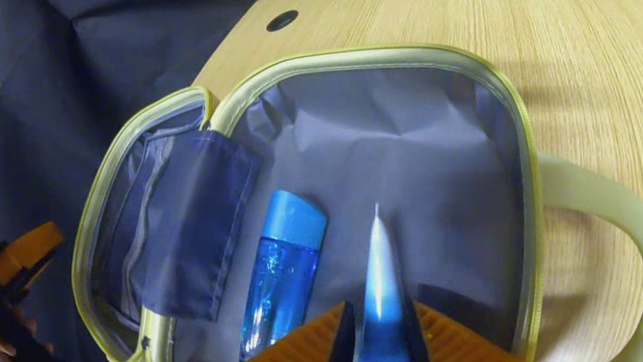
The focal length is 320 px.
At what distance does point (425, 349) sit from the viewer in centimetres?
9.3

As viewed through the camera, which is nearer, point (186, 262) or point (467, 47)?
point (186, 262)

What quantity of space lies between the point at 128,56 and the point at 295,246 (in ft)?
2.44

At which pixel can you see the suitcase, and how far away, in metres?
(371, 135), 0.232 metres

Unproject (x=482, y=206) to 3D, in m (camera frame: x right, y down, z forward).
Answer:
(0.097, 0.018, 0.170)

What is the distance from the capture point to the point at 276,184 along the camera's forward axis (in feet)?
0.81

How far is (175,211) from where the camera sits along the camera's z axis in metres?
0.19

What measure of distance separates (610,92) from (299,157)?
0.27 meters

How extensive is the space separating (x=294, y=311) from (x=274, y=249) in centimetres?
4.6

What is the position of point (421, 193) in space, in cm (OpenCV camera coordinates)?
(6.5, 1.0, 19.5)

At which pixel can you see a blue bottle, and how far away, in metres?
(280, 269), 0.182 metres

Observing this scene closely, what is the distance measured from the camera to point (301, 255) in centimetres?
19.0

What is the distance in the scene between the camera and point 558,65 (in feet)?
0.62

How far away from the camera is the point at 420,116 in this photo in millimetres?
200

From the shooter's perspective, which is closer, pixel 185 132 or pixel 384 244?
pixel 384 244

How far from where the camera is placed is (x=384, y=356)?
12.1 centimetres

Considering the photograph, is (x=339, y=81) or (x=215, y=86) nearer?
(x=339, y=81)

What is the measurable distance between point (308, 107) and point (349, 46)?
0.13m

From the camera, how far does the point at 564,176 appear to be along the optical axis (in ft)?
0.51
